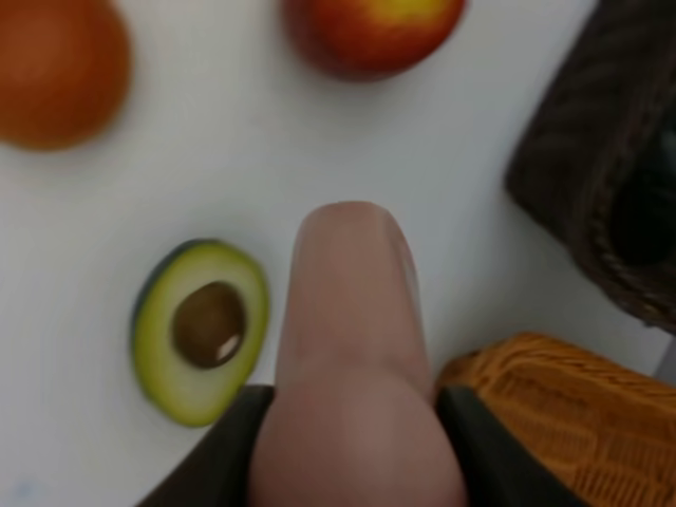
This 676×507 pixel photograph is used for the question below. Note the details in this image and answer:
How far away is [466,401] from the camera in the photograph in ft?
0.357

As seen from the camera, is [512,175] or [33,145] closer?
[33,145]

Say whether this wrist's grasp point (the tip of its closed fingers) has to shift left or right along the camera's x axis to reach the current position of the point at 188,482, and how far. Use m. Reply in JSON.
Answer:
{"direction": "left", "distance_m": 0.023}

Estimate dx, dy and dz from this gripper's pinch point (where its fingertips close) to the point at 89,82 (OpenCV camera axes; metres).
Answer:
(-0.095, -0.094, 0.115)

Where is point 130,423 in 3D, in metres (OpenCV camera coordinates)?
(-0.102, 0.081, 0.316)

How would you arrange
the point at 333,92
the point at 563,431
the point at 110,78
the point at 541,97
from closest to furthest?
the point at 110,78 → the point at 333,92 → the point at 541,97 → the point at 563,431

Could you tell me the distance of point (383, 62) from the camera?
0.848ft

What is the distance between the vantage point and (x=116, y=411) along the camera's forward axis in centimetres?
31.2

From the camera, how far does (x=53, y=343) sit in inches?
11.62

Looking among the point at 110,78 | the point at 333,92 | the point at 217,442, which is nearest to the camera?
the point at 217,442

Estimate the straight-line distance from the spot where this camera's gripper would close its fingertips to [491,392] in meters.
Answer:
0.271

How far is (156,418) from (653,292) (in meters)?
0.241

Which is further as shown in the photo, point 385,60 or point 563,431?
point 563,431

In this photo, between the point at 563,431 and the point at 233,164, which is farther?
the point at 563,431

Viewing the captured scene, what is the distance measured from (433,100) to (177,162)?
0.133 metres

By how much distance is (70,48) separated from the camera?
22.7 centimetres

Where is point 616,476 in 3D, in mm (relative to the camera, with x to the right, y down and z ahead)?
(176, 138, 405)

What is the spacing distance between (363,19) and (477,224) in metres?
0.152

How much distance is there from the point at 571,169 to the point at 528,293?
0.110 m

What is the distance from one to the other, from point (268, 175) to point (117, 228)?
74 mm

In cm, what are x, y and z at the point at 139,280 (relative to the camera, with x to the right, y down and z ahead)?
(-9.3, 1.1, 30.1)

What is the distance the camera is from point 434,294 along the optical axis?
36.0cm

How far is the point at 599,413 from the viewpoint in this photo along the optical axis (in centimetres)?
40.9

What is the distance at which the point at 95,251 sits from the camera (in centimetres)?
29.2

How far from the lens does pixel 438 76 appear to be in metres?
0.326

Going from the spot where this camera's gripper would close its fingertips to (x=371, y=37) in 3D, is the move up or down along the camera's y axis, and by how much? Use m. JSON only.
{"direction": "up", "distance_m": 0.116}

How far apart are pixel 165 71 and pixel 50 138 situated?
65 mm
